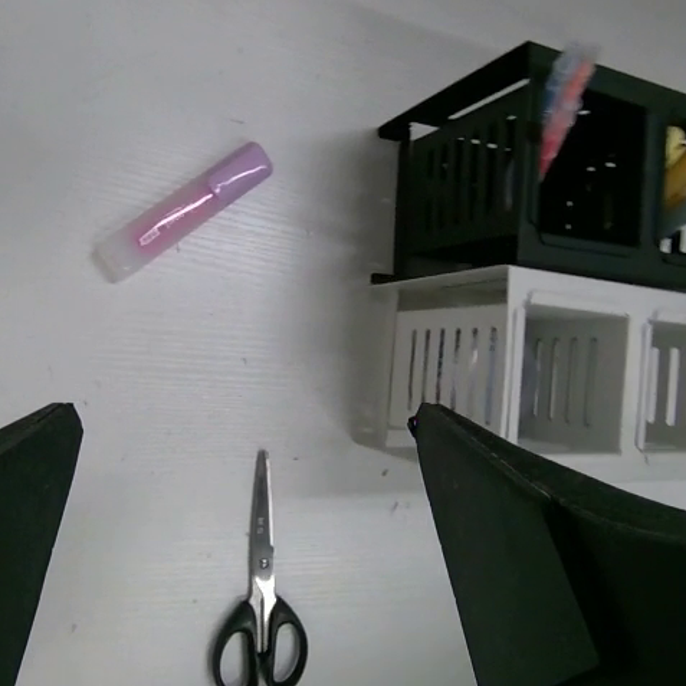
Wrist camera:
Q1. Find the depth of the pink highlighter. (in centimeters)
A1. 32.0

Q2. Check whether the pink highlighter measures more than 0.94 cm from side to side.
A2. yes

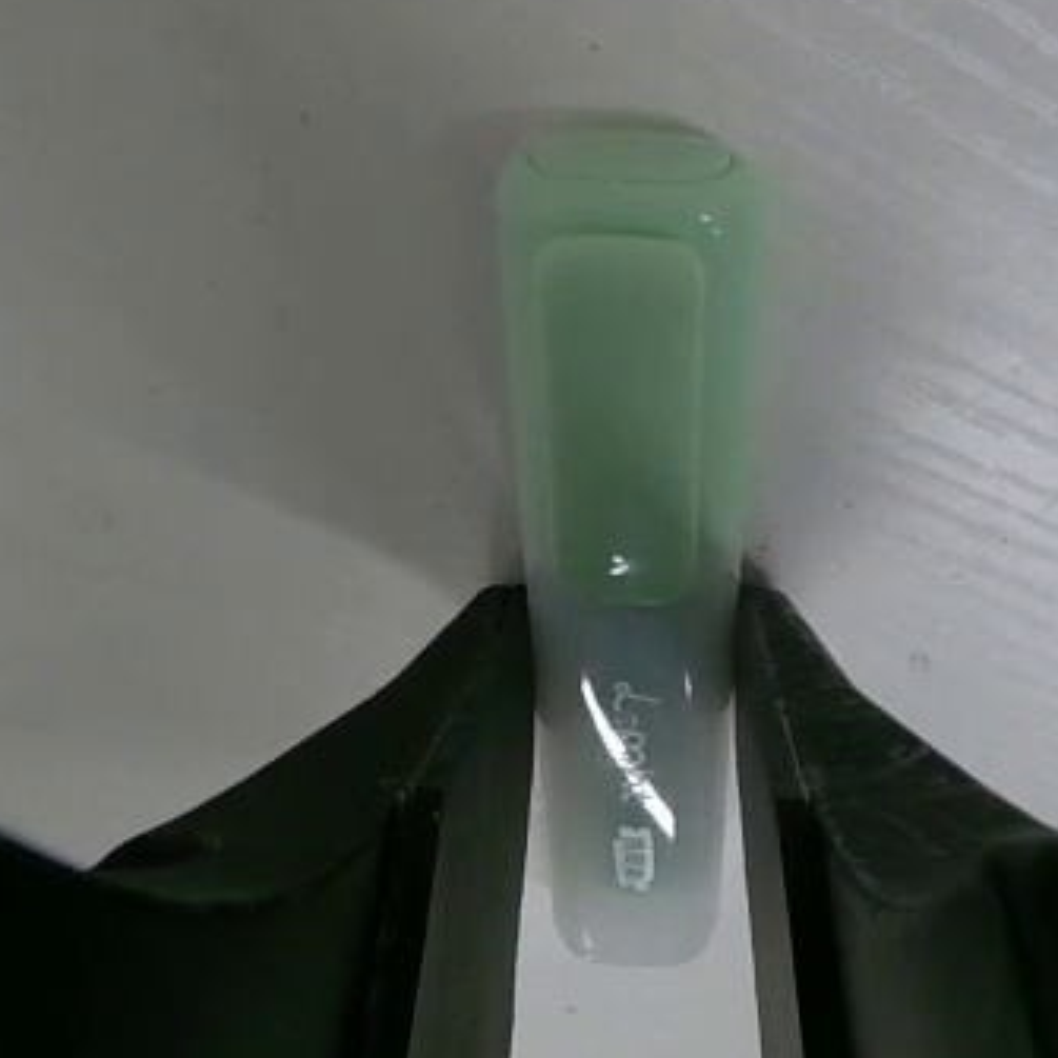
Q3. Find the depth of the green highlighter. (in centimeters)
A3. 10.5

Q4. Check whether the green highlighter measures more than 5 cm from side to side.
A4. no

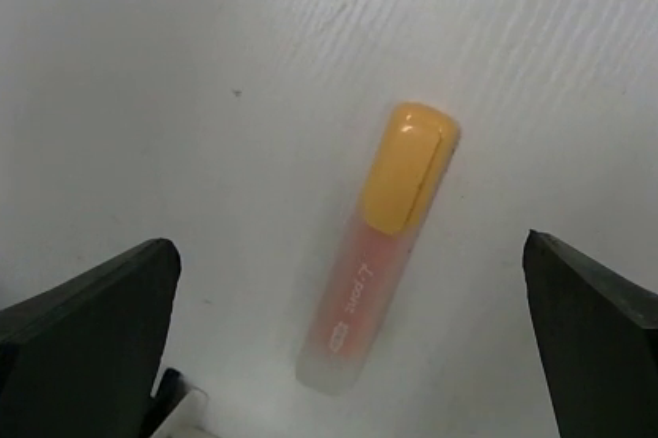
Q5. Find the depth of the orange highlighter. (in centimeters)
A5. 21.3

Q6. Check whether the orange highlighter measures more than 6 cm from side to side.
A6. no

